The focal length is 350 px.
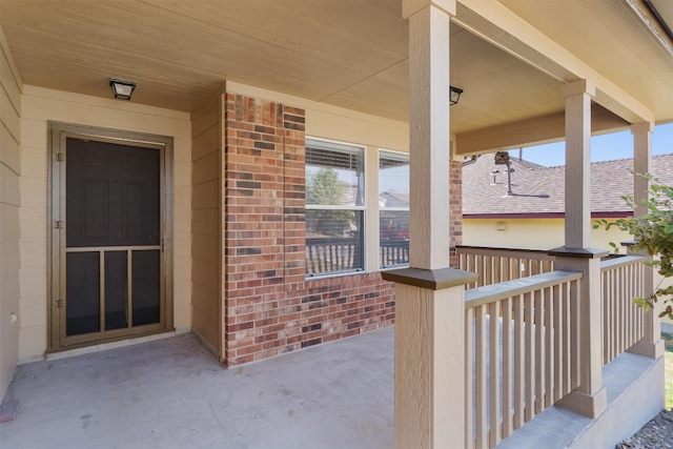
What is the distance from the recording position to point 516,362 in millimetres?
2066

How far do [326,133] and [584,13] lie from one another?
7.96 ft

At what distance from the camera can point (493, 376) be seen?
186 centimetres

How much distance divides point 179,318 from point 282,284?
1465 mm

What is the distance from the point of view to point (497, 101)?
377cm

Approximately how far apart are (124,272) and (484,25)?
3.91m

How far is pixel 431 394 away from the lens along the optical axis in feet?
4.94

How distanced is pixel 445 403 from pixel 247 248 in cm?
225

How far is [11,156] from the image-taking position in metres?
2.80

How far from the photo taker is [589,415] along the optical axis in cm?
238

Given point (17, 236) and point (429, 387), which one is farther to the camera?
point (17, 236)

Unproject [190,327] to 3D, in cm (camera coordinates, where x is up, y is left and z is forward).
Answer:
(-120, 170, 411)

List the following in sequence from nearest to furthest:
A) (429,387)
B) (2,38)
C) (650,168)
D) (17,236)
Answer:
(429,387) → (2,38) → (17,236) → (650,168)

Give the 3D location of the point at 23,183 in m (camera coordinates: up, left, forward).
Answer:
(0.37, 2.86, 3.22)

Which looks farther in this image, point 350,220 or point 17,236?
point 350,220

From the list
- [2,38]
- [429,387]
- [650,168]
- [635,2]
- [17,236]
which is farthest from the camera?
[650,168]

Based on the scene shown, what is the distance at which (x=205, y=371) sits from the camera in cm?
309

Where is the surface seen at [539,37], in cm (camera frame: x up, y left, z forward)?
(114, -124, 215)

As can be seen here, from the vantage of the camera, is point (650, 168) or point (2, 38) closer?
point (2, 38)

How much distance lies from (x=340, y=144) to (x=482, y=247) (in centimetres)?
240

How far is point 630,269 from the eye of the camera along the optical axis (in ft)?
11.2

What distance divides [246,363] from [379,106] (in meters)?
2.99

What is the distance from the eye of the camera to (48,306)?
335cm
